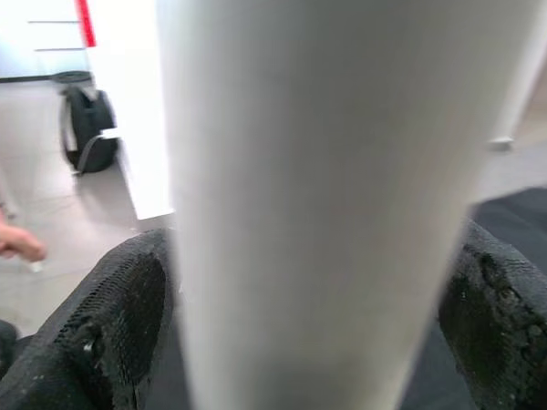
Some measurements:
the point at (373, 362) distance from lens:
0.069 m
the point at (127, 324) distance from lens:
0.066 m
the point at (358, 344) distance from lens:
0.061 m
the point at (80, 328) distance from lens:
0.059 m
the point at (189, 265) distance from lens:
0.059 m
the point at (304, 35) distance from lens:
0.037 m
